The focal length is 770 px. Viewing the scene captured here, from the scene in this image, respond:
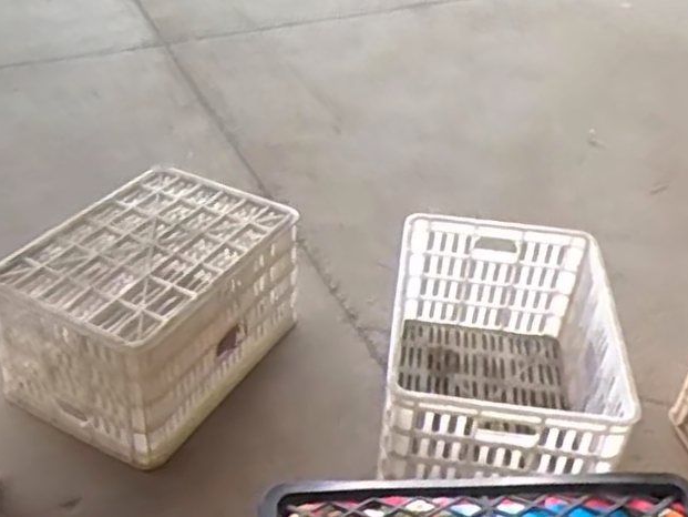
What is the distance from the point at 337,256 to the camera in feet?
6.252

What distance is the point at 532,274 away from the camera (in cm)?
150.2

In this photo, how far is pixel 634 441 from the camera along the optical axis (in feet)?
4.722

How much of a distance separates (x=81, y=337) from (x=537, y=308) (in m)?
0.870

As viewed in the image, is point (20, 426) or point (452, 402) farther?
point (20, 426)

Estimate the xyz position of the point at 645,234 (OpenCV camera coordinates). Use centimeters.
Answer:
(73.6, -5.8, 191.2)

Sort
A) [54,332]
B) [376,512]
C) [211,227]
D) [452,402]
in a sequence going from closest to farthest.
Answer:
[376,512] < [452,402] < [54,332] < [211,227]

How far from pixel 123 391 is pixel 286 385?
1.275 feet

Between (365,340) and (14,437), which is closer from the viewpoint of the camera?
(14,437)

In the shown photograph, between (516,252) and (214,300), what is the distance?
0.579 metres

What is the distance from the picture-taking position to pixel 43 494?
1.231m

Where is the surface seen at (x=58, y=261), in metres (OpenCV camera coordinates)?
(-0.527, 0.005, 1.399)

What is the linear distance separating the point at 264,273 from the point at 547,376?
0.576 m

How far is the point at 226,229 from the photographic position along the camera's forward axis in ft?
4.935

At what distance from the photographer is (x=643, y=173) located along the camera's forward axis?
2.125 meters

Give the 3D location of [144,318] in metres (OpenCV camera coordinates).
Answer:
(-0.327, 0.099, 1.250)

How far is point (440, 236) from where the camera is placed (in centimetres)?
150.6

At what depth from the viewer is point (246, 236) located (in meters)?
1.477

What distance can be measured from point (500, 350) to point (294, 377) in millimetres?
415

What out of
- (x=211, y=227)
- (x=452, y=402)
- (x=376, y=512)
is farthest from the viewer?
(x=211, y=227)

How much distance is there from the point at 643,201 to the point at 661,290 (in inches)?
16.63

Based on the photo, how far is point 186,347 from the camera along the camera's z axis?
49.97 inches

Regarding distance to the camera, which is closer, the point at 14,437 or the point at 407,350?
the point at 14,437
